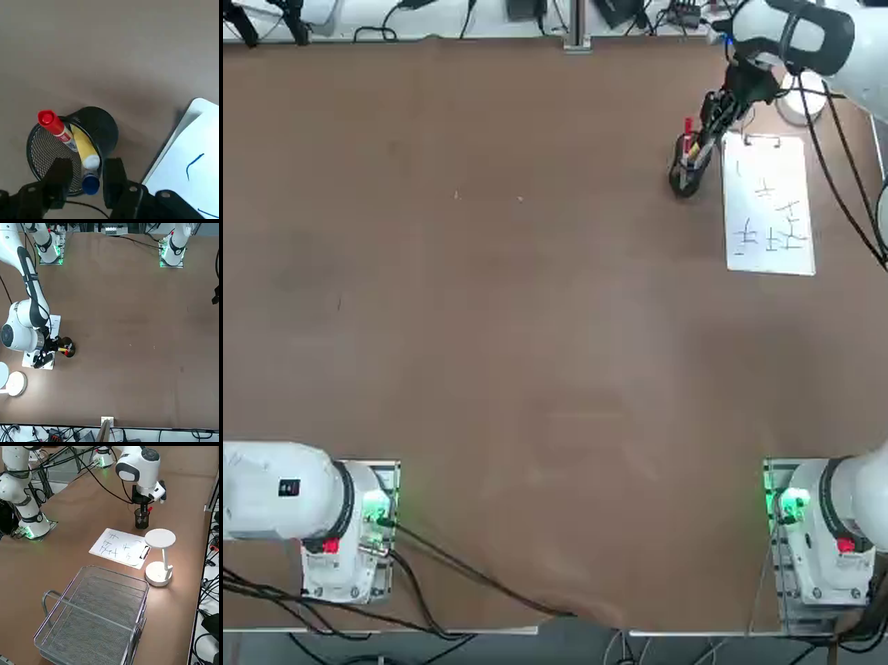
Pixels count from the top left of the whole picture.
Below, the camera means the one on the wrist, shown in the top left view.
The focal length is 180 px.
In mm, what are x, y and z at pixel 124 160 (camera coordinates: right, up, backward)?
(22, -78, -269)

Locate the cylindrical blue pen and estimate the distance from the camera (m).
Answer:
(90,183), 0.143 m

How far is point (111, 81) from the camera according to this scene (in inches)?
10.06

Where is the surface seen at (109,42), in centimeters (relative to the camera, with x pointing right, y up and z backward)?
(0.0, 9.4, -24.8)

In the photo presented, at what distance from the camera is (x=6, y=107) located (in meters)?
0.311

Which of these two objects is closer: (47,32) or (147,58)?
(147,58)

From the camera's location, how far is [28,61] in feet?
0.936

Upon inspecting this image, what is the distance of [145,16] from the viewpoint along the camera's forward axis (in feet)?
0.759

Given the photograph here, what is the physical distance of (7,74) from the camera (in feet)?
0.982

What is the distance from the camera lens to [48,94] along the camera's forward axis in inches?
11.22

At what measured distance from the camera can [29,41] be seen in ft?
0.915

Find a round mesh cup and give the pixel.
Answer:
(48, 152)

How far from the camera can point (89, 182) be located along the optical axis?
0.468 feet

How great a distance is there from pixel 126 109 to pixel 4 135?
0.237 meters

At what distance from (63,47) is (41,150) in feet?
0.510

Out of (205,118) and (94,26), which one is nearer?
(205,118)

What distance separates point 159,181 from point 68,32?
0.842 feet

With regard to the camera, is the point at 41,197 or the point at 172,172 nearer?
the point at 41,197

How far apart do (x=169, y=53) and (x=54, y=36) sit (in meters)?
0.171
